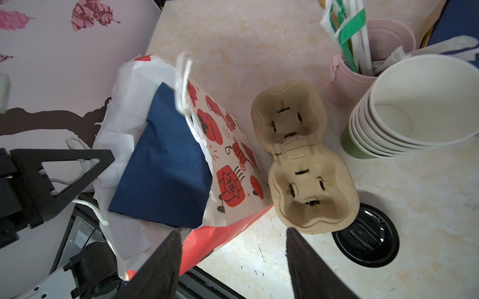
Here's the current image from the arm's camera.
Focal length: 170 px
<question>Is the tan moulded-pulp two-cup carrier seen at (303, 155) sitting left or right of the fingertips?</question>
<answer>Right</answer>
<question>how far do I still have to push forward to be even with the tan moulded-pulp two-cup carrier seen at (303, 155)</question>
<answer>0.151 meters</answer>
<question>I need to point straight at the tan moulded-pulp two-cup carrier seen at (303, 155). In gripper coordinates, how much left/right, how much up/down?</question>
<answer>Right by 0.101 meters and down by 0.036 meters</answer>
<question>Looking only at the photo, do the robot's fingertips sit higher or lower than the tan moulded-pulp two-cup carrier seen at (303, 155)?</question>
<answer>Lower</answer>
